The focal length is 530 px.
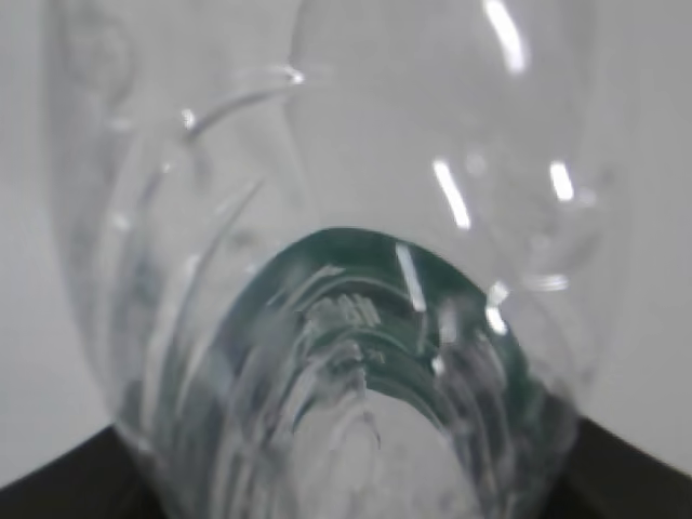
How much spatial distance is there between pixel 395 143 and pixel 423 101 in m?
0.034

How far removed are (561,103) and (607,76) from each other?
0.102ft

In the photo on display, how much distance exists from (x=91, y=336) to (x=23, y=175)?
0.108 meters

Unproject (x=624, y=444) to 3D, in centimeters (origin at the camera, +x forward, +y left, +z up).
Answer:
(7.5, -3.9, -2.9)

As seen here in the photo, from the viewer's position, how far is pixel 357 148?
348 millimetres

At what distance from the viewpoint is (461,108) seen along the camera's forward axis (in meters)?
0.361

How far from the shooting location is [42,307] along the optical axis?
0.330 metres

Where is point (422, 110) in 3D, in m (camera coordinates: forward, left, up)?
(0.358, -0.050, 0.087)

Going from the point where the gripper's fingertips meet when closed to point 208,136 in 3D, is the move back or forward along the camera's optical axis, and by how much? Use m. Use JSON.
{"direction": "forward", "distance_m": 0.224}

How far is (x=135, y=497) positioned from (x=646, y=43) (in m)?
0.384

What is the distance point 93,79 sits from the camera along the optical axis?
0.335 meters

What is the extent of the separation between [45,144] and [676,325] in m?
0.417

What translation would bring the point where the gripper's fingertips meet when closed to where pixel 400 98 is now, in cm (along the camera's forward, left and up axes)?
(23.4, -3.6, 12.0)

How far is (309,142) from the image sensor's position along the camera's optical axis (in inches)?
13.54

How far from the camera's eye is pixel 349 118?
348 millimetres

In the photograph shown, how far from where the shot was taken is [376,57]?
34.8 cm

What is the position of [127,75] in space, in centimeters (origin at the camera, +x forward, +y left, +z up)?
(33.8, 14.0, 10.5)

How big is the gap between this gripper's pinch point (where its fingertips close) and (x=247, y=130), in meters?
0.252

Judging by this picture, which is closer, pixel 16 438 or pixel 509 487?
pixel 509 487

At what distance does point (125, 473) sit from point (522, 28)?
1.178 feet

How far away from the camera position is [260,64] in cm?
34.6

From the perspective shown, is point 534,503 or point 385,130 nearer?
point 534,503

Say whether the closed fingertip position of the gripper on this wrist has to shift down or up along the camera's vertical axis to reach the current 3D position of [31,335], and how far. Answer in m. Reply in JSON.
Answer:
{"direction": "down", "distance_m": 0.032}

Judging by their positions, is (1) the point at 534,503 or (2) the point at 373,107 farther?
(2) the point at 373,107

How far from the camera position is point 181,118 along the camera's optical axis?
1.132 ft
